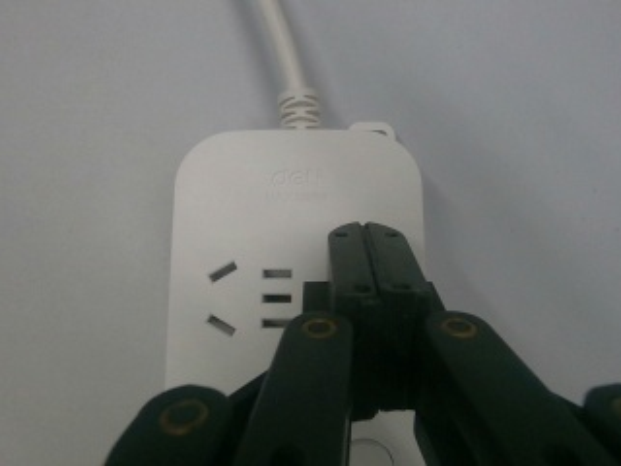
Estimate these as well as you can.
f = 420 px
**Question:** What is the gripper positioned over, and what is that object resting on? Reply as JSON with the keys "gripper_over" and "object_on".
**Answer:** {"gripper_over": "white power strip", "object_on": "plain light grey surface"}

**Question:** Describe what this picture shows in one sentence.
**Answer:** A dark robot gripper with its jaws closed is held over a white power strip with a white cable, lying on a plain light grey surface.

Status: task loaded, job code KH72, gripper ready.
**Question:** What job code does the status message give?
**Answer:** The job code is KH72.

**Question:** Range to the strip located at x=284, y=204? Roughly is fine.
**Answer:** 113 mm, roughly.

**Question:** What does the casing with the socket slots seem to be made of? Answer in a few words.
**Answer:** White plastic

